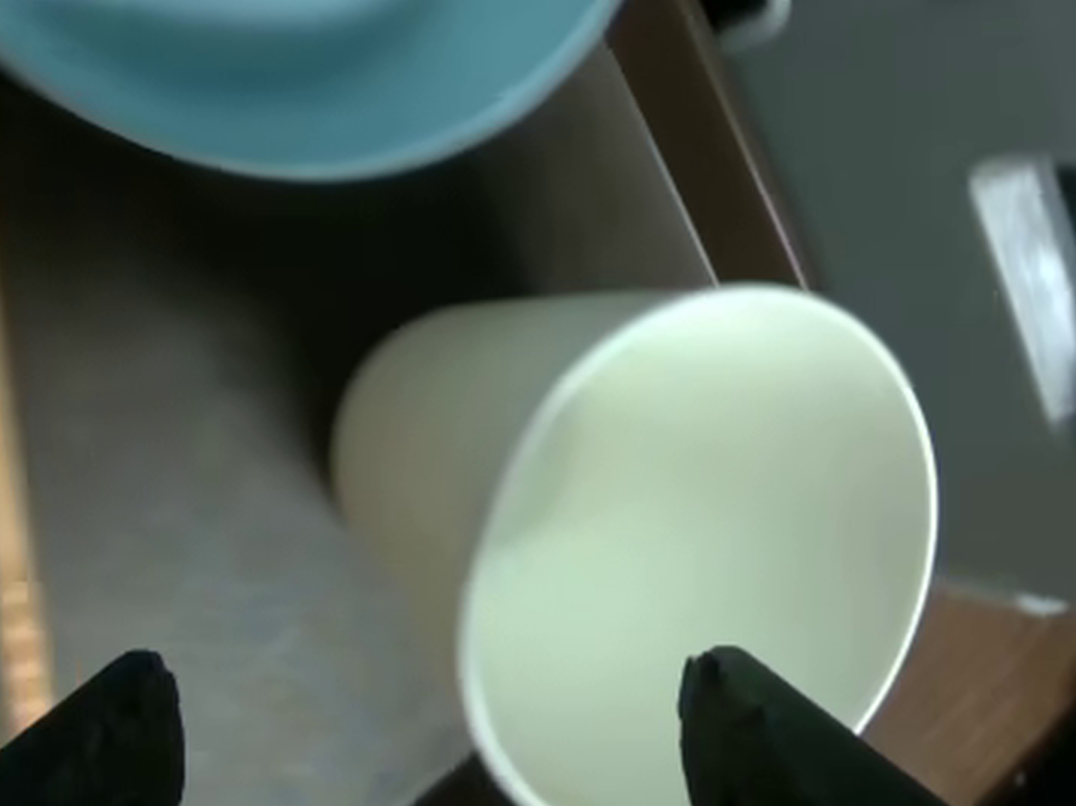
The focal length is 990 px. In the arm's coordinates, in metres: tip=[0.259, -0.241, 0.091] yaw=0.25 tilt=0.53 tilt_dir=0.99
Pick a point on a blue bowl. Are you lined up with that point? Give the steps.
Blue bowl: pixel (344, 104)
Where the gripper would land: (209, 479)
Gap right in the image ≈ 0.016 m
Gap up in the image ≈ 0.067 m
Image right, in the arm's axes = (cos(yaw), sin(yaw)) = (cos(0.25), sin(0.25)) = (0.969, 0.247)
Image up, in the arm's axes = (-sin(yaw), cos(yaw)) = (-0.247, 0.969)
Move = gap right × image right + gap up × image up = 0.016 × (0.969, 0.247) + 0.067 × (-0.247, 0.969) = (-0.001, 0.069) m
Target = tip + move = (0.259, -0.241) + (-0.001, 0.069) = (0.258, -0.172) m
Distance to move = √((-0.001)² + 0.069²) = 0.069 m
Lined up (within 0.02 m)? 0.069 ≥ 0.02, so no
